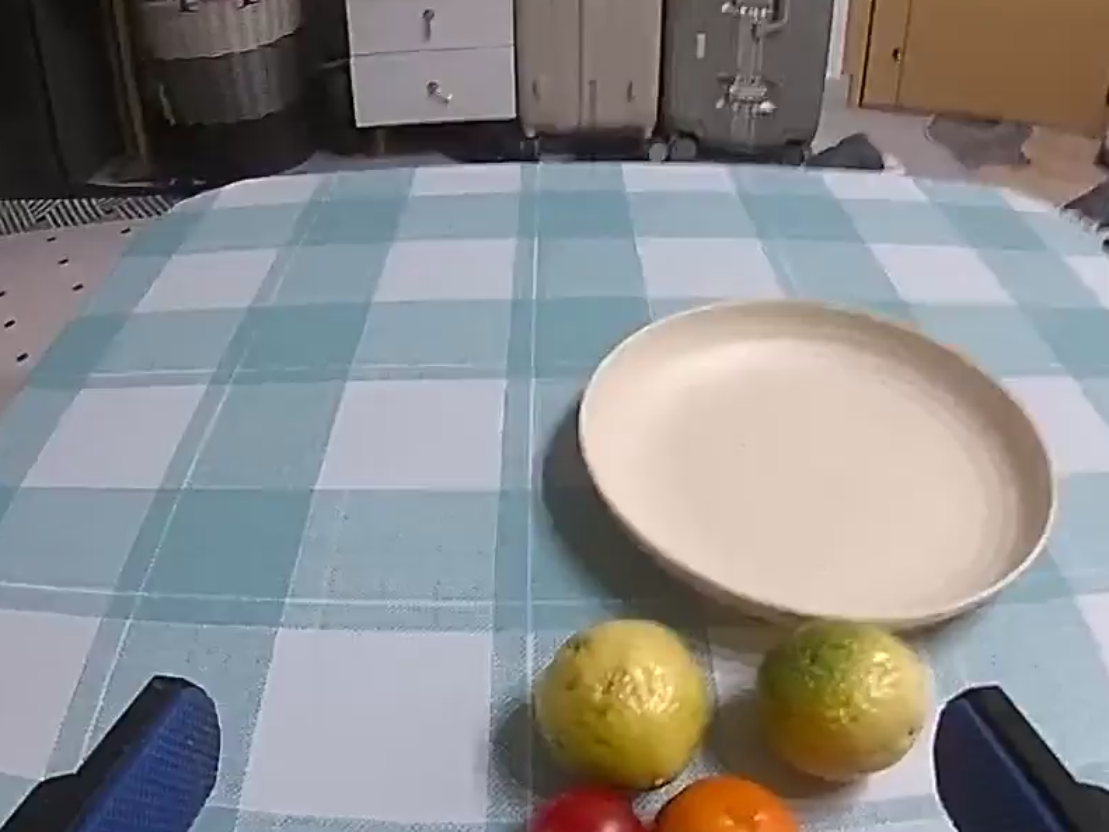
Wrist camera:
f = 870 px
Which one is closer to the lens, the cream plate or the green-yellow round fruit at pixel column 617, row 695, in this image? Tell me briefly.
It's the green-yellow round fruit.
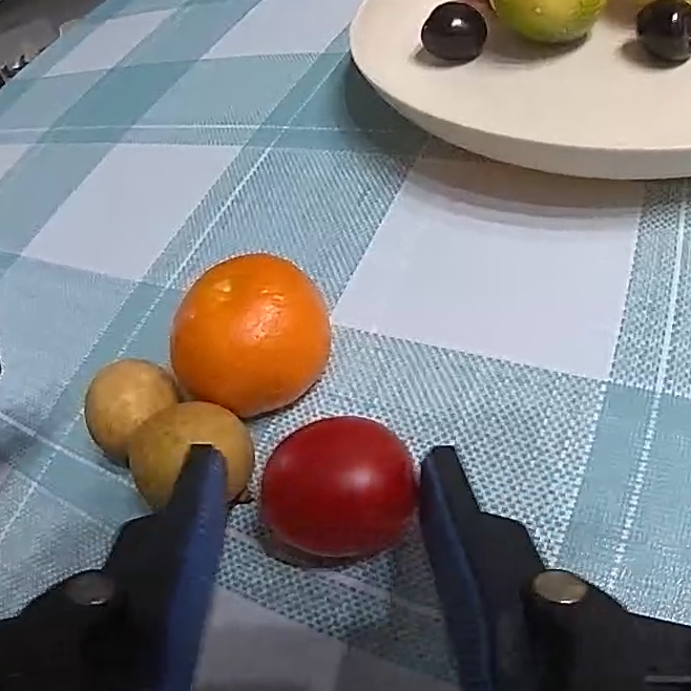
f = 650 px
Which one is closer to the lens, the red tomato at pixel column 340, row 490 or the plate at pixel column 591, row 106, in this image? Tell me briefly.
It's the red tomato.
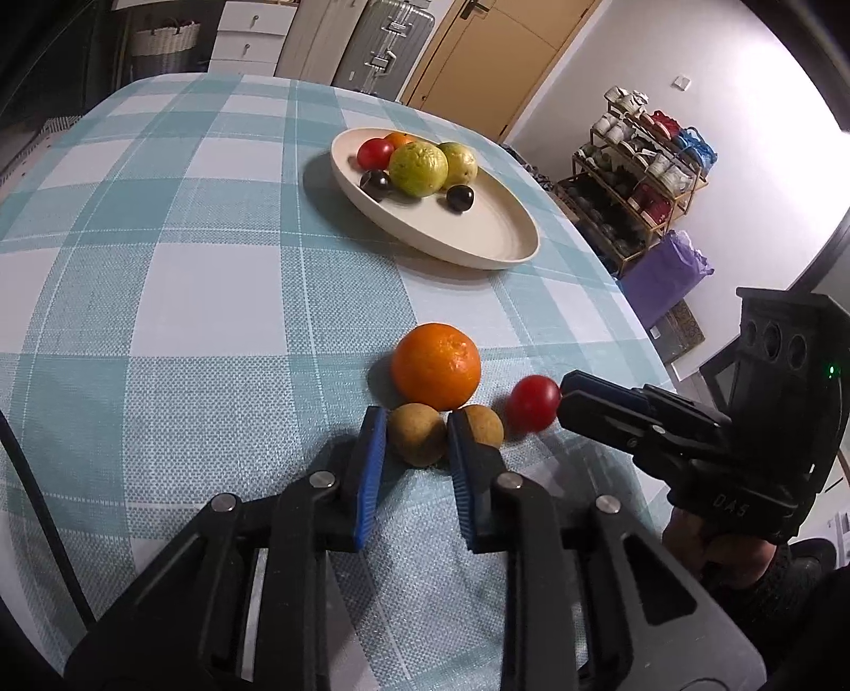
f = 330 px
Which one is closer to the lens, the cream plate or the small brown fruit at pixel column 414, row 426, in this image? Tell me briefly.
It's the small brown fruit.
